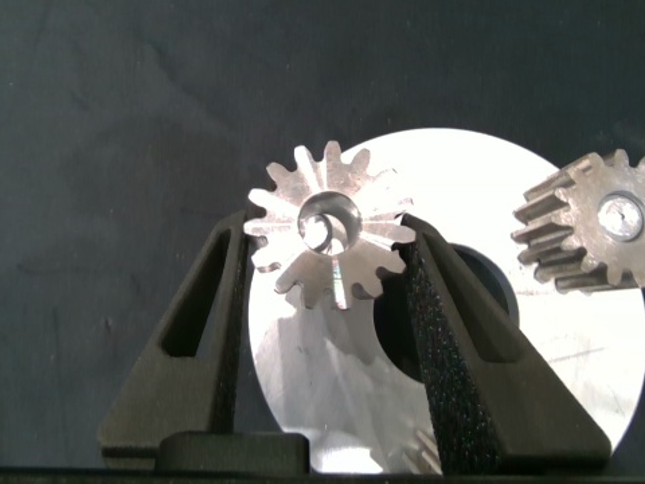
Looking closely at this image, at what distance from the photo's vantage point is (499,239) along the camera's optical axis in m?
0.162

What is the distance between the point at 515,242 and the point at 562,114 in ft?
0.195

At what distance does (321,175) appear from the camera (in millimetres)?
108

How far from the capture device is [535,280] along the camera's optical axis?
0.160m

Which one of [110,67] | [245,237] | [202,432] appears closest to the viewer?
[202,432]

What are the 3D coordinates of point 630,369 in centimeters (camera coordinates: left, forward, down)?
(-10.5, 15.7, 4.3)

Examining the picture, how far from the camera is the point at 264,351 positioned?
15.2 cm

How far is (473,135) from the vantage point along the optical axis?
6.60 inches

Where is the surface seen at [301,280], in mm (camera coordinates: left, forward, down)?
(5, 103, 9)

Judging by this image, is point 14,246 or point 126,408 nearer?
point 126,408

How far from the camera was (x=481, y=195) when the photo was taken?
0.540 ft

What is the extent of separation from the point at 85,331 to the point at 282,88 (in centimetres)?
12.2

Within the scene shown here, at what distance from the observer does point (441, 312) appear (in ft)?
0.300

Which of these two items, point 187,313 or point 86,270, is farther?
point 86,270

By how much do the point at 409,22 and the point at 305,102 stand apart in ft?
0.184

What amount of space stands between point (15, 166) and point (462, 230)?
0.580 ft

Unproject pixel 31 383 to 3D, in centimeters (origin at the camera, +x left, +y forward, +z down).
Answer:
(10.8, 15.2, 5.3)

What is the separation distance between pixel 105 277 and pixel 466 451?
0.137m

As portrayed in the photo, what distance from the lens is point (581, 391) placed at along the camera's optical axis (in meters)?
0.155

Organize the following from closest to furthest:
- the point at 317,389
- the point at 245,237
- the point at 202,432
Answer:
the point at 202,432 < the point at 245,237 < the point at 317,389

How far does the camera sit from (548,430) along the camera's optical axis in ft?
0.226

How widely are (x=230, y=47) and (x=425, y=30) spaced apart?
0.266 ft

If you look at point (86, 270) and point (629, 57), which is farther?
point (629, 57)
